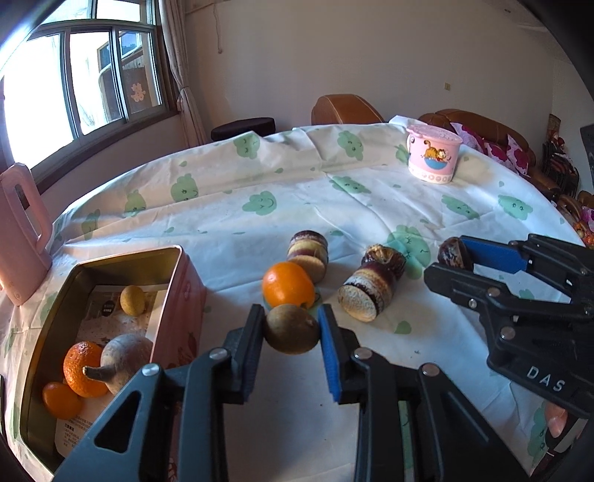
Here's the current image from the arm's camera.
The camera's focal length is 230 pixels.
Which is closer: the surface at x=147, y=231, the surface at x=336, y=399? Reply in plain English.
=> That would be the surface at x=336, y=399.
Based on this photo, what's the distance between the surface at x=313, y=199 and the surface at x=250, y=94? Reply in plain English.
=> My estimate is 2.279m.
distance from camera to the surface at x=319, y=115? Reply in plain English.
=> I'd say 1.443m.
the depth at the surface at x=250, y=94? Reply in plain English.
=> Depth: 1.878m.
distance from camera to the surface at x=469, y=284? Reply in plain English.
=> It's 0.087m away.
depth of the surface at x=313, y=199 relative to the surface at x=281, y=253, how much more
Reply in plain English.
=> 0.071m, approximately.
Can you estimate how far the surface at x=281, y=253 is from the surface at x=336, y=399? Reply in plain English.
=> Roughly 0.151m.
